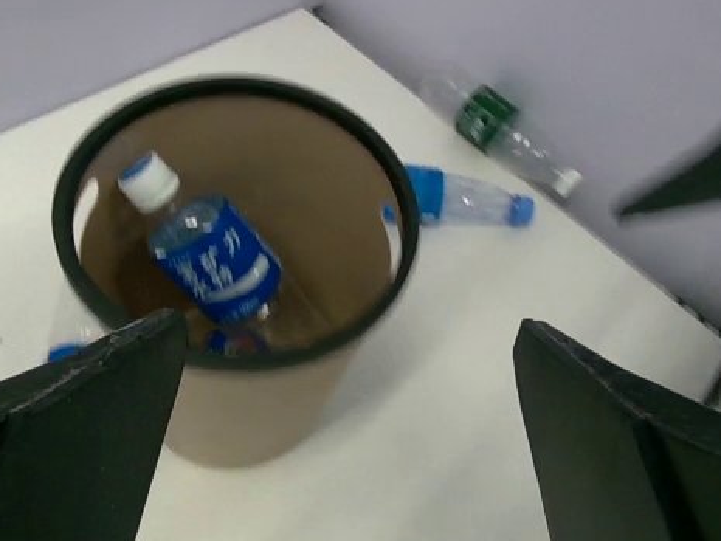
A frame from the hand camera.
Q1. Using depth, how far is the blue-capped bottle @ (462, 199) from the green-labelled bottle @ (501, 127)?
A1. 4.4 in.

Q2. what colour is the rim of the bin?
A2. The rim is a very dark colour, close to black.

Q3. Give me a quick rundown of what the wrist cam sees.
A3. A round brown bin with a dark rim sits on a white surface, with a plastic bottle inside it. More plastic bottles lie on the surface around the bin. Dark gripper fingers show at the lower left and right edges.

Q4. Looking at this photo, what's the depth of pixel (582, 441)?
A4. 4.0 in.

Q5. how far away is the green-labelled bottle @ (501, 127) from the camera in this shot
A5. 28.2 in.

Q6. In this picture, how far from the camera is pixel (259, 155)?
A6. 16.4 in.

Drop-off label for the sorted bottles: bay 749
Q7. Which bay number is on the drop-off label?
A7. The label says bay 749.

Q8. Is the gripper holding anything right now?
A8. No, nothing between the fingers

